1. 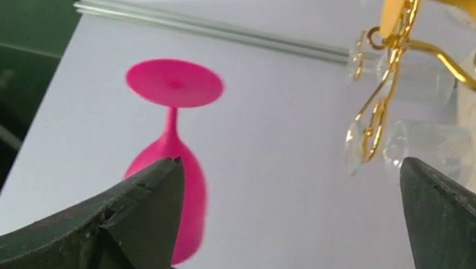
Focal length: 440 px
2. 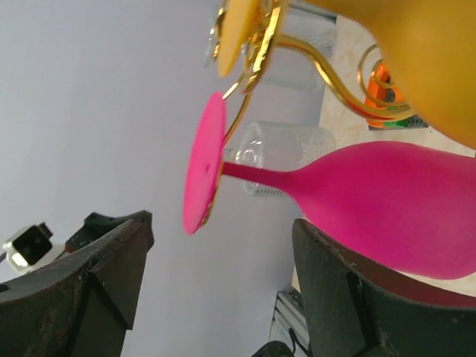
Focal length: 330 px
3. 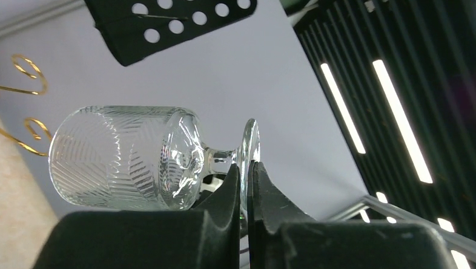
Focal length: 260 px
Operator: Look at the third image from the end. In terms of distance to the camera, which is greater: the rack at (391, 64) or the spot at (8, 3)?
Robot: Given the rack at (391, 64) and the spot at (8, 3), the farther one from the lens is the spot at (8, 3).
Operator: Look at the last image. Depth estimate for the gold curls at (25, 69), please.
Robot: The z-distance from the camera to the gold curls at (25, 69) is 82.9 centimetres.
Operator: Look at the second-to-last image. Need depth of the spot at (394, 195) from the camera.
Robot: Relative to the camera, the spot at (394, 195) sits at a depth of 17.6 centimetres.
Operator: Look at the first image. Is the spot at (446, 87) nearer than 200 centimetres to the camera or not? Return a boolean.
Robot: True
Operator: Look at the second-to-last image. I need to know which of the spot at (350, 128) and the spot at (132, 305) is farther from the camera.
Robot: Of the spot at (350, 128) and the spot at (132, 305), the one sitting further away is the spot at (350, 128).
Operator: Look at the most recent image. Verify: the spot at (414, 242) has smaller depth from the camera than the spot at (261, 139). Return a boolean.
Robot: True
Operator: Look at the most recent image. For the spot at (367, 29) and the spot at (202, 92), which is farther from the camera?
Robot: Of the spot at (367, 29) and the spot at (202, 92), the more distant from the viewpoint is the spot at (367, 29).
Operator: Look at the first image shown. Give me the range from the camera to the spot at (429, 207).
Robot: Measured from the camera, the spot at (429, 207) is 11.3 centimetres away.
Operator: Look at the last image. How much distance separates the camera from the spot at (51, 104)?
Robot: The distance from the camera to the spot at (51, 104) comes out to 84.2 centimetres.
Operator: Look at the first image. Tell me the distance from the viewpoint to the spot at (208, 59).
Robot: The camera sees the spot at (208, 59) at a depth of 104.9 centimetres.
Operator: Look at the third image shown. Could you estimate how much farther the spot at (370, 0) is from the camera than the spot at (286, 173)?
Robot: Behind the spot at (286, 173), at a greater camera distance, sits the spot at (370, 0), by 106.6 centimetres.
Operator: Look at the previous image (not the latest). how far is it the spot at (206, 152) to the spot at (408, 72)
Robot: In the real scene, the spot at (206, 152) and the spot at (408, 72) are separated by 9.6 centimetres, point to point.
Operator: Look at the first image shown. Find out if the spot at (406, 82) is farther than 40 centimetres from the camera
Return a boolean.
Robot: True
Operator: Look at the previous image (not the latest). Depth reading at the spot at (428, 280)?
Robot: Along the camera's viewing axis, the spot at (428, 280) is 43.0 centimetres out.
